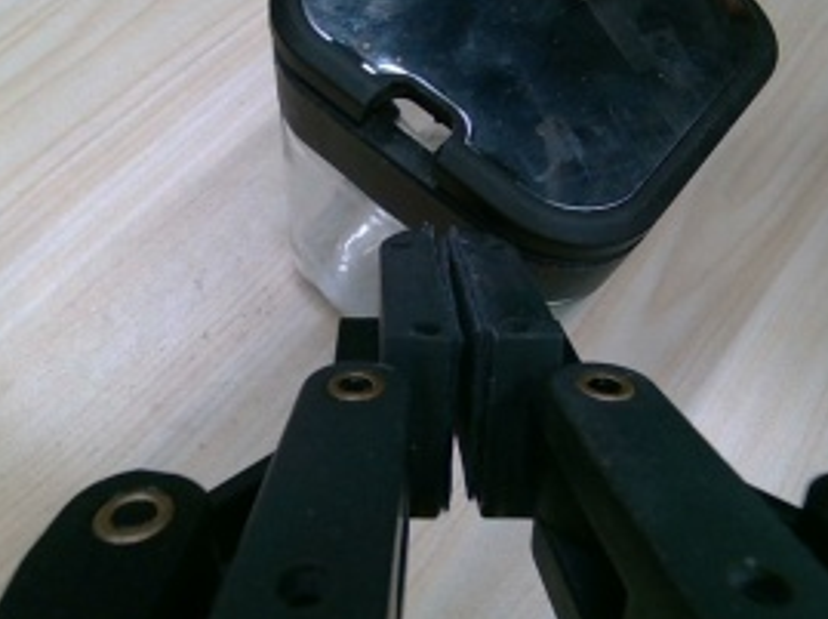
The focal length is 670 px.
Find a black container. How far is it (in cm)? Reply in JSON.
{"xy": [552, 32], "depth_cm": 11.1}
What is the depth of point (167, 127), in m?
0.202
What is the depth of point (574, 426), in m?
0.066
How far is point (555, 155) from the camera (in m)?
0.101
